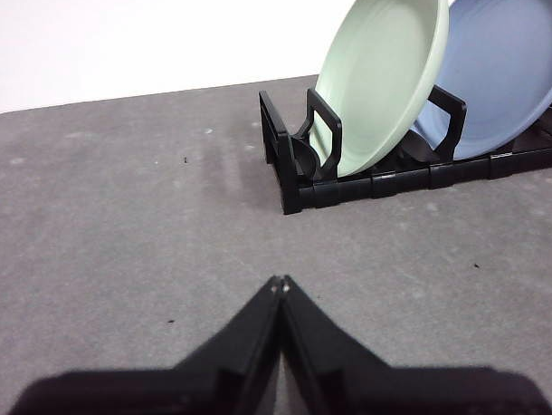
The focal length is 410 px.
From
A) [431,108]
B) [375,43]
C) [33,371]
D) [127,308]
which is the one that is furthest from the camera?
[431,108]

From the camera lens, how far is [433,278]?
287 millimetres

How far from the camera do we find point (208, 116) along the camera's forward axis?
588mm

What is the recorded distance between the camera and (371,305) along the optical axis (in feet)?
0.890

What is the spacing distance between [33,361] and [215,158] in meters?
0.278

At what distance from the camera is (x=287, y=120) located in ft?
1.833

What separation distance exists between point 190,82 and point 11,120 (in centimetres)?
28.0

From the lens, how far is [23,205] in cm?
41.7

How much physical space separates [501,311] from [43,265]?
337 millimetres

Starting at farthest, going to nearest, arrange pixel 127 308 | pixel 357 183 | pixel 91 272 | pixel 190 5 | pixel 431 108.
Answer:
pixel 190 5
pixel 431 108
pixel 357 183
pixel 91 272
pixel 127 308

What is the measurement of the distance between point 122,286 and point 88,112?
0.429 metres

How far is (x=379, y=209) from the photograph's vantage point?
1.189 ft

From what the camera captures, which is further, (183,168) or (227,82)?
(227,82)

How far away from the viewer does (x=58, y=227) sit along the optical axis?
0.377 meters

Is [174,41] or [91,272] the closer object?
[91,272]

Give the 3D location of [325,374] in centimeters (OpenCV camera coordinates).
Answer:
(0.8, 2.8, 6.9)

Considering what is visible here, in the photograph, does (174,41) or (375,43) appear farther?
(174,41)

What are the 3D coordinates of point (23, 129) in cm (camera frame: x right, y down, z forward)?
(-36.6, -11.4, 60.4)

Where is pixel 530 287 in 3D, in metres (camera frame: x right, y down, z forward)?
(0.169, 0.053, 0.272)

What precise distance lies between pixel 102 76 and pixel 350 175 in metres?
0.497

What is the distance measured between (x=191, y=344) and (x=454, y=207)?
24.6 cm

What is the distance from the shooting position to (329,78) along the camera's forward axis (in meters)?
0.444

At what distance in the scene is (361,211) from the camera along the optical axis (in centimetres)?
36.3
